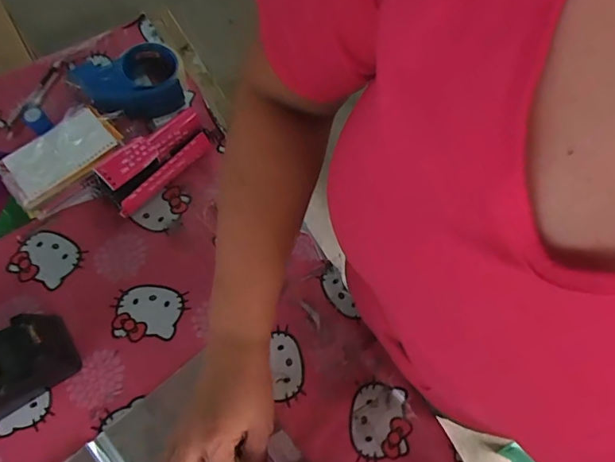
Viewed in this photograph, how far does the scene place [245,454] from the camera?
393 mm

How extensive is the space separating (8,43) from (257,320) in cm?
112.0

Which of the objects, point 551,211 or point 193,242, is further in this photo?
point 193,242

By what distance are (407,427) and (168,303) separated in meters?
0.328

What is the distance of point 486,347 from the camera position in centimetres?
25.6

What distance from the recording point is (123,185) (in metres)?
0.579

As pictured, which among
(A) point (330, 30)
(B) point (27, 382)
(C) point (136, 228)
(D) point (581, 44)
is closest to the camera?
(D) point (581, 44)

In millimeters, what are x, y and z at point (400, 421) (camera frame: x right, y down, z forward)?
(109, 224, 557)

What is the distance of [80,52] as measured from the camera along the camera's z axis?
2.306ft

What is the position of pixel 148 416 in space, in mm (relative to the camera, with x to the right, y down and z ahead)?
(-187, 218, 544)

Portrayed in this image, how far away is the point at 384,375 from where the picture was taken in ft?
1.859

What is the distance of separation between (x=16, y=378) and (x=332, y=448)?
352 millimetres

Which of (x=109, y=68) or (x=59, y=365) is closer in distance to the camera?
(x=59, y=365)

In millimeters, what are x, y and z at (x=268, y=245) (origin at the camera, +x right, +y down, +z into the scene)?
(-33, 12, 384)

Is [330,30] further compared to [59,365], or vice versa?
[59,365]

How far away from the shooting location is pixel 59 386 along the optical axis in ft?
1.788

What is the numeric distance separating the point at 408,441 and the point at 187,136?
0.475 m

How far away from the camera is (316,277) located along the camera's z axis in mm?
610

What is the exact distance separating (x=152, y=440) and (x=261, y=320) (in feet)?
0.867

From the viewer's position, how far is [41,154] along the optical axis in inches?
23.09

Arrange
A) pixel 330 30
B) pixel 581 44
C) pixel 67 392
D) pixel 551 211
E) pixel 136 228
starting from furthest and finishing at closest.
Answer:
pixel 136 228 → pixel 67 392 → pixel 330 30 → pixel 551 211 → pixel 581 44

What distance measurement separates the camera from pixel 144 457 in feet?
1.734
